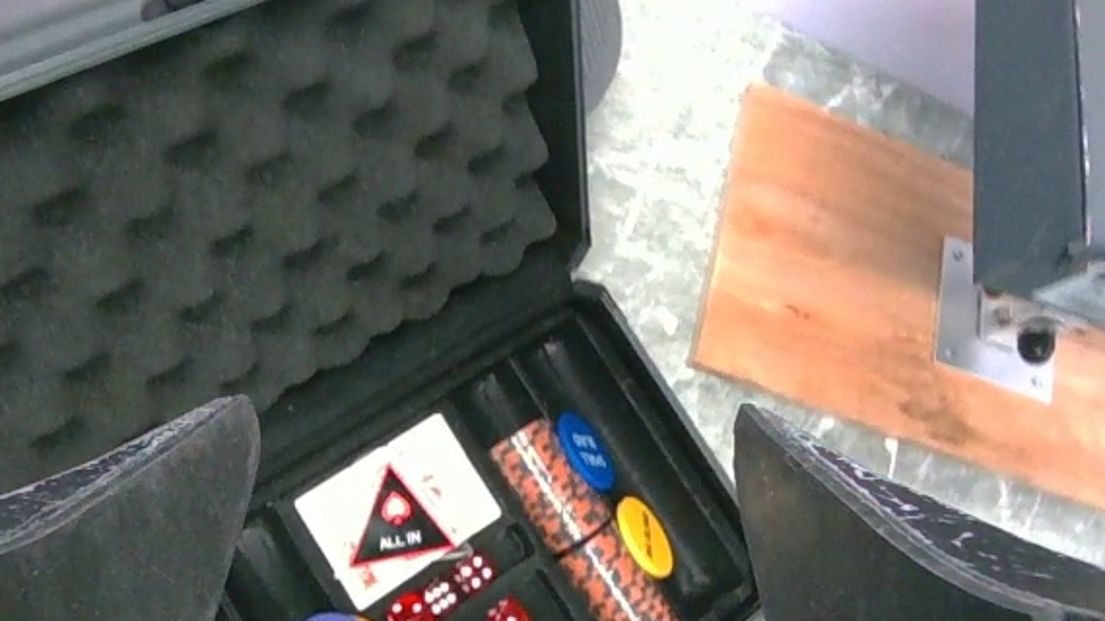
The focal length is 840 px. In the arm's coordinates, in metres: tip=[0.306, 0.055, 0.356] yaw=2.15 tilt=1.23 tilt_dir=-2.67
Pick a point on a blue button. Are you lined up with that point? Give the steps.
Blue button: pixel (587, 453)
Where the gripper would land, going straight down: (347, 541)
Error right in the image: about 0.130 m
Error up in the image: about 0.053 m
Image right, in the arm's axes = (cos(yaw), sin(yaw)) = (cos(2.15), sin(2.15)) = (-0.547, 0.837)
Image up, in the arm's axes = (-sin(yaw), cos(yaw)) = (-0.837, -0.547)
Move = error right * image right + error up * image up = 0.130 * (-0.547, 0.837) + 0.053 * (-0.837, -0.547) = (-0.115, 0.080) m
Target = tip + move = (0.306, 0.055) + (-0.115, 0.080) = (0.191, 0.135) m
Distance to move = sqrt((-0.115)^2 + 0.080^2) = 0.140 m
Lined up (within 0.02 m)? 0.140 >= 0.02, so no
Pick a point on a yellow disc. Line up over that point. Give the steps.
Yellow disc: pixel (645, 538)
Where the gripper would land, going straight down: (347, 541)
Error right in the image: about 0.166 m
Error up in the image: about 0.007 m
Image right, in the arm's axes = (cos(yaw), sin(yaw)) = (cos(2.15), sin(2.15)) = (-0.547, 0.837)
Image up, in the arm's axes = (-sin(yaw), cos(yaw)) = (-0.837, -0.547)
Move = error right * image right + error up * image up = 0.166 * (-0.547, 0.837) + 0.007 * (-0.837, -0.547) = (-0.097, 0.135) m
Target = tip + move = (0.306, 0.055) + (-0.097, 0.135) = (0.209, 0.190) m
Distance to move = sqrt((-0.097)^2 + 0.135^2) = 0.166 m
Already lined up (within 0.02 m)? 0.166 >= 0.02, so no
